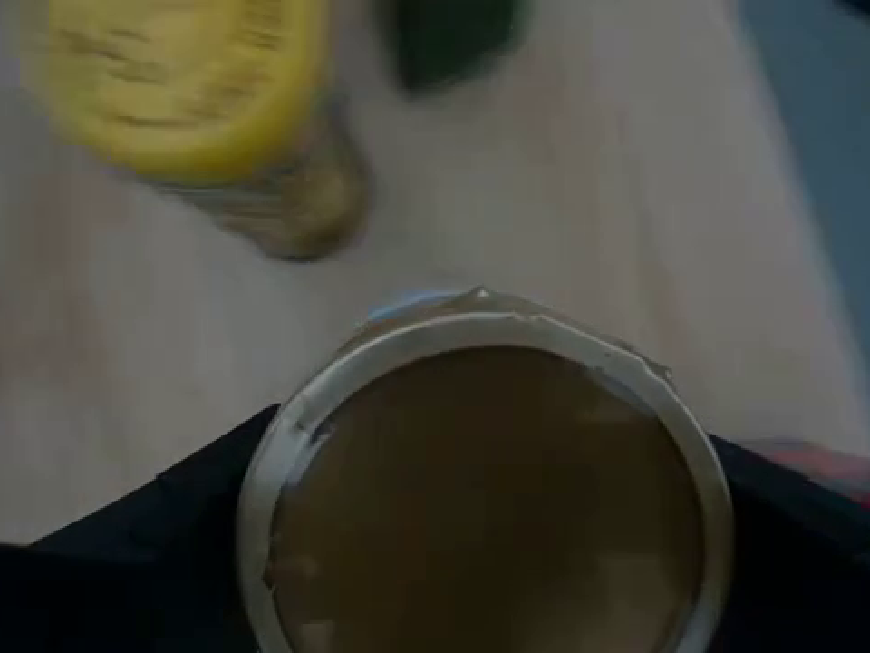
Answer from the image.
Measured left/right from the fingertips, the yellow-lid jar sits 1.8 inches to the left.
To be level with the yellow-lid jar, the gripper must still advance 0.2 inches.
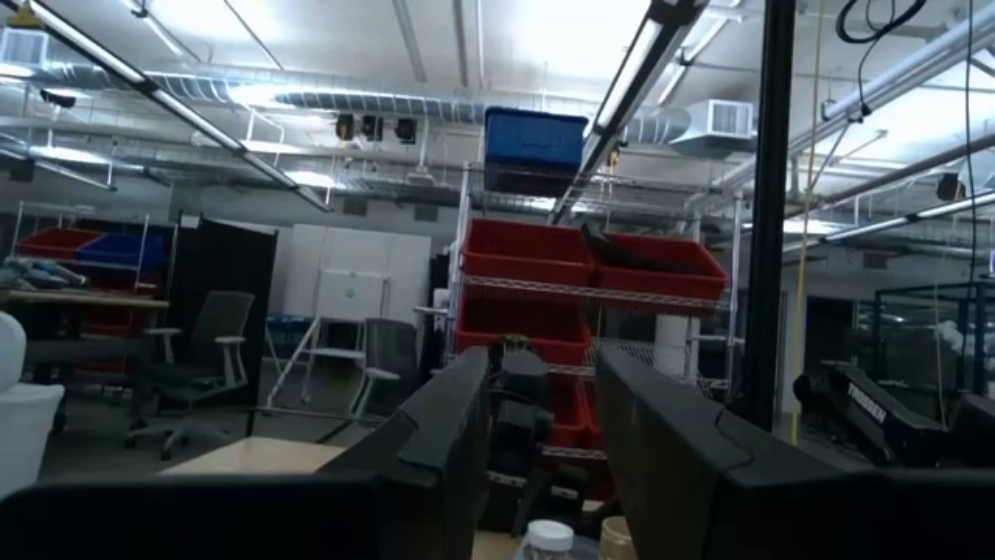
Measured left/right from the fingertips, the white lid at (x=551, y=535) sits 1.4 inches to the right.
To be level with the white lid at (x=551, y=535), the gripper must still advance 10.7 inches.
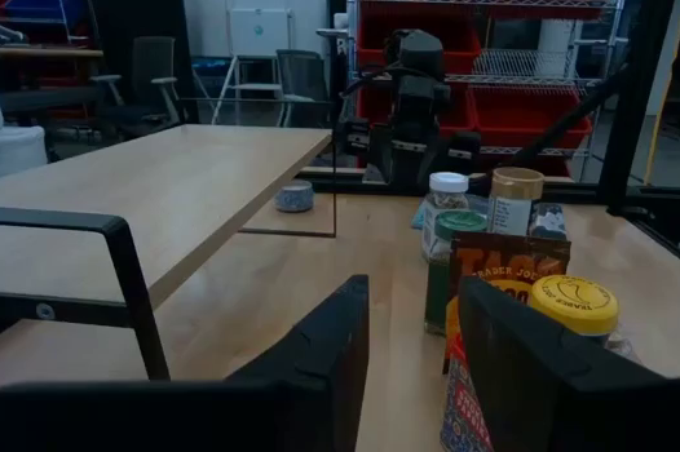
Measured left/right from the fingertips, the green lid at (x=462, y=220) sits 2.3 inches to the right.
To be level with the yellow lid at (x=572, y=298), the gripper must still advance 4.5 inches.
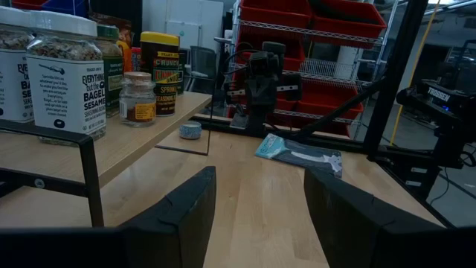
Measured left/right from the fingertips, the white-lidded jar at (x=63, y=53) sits 5.8 inches to the left.
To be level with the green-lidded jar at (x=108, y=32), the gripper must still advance 8.1 inches.
